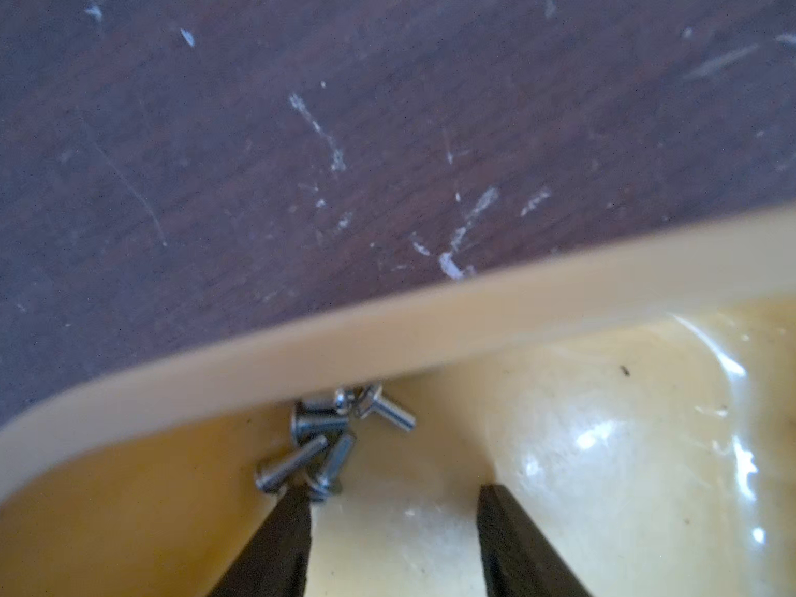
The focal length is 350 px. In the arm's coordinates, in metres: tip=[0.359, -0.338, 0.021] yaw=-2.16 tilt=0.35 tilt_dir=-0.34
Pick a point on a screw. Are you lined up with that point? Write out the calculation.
Screw: pixel (277, 471)
Spot straight below the gripper: (391, 488)
Offset right in the image ≈ -0.033 m
Offset up in the image ≈ 0.006 m
Image right, in the arm's axes = (cos(yaw), sin(yaw)) = (cos(-2.16), sin(-2.16)) = (-0.556, -0.831)
Image up, in the arm's axes = (-sin(yaw), cos(yaw)) = (0.831, -0.556)
Move = offset right × image right + offset up × image up = -0.033 × (-0.556, -0.831) + 0.006 × (0.831, -0.556) = (0.023, 0.024) m
Goal = tip + move = (0.359, -0.338) + (0.023, 0.024) = (0.382, -0.314) m
Distance to move = √(0.023² + 0.024²) = 0.033 m
Lined up (within 0.02 m)? 0.033 ≥ 0.02, so no
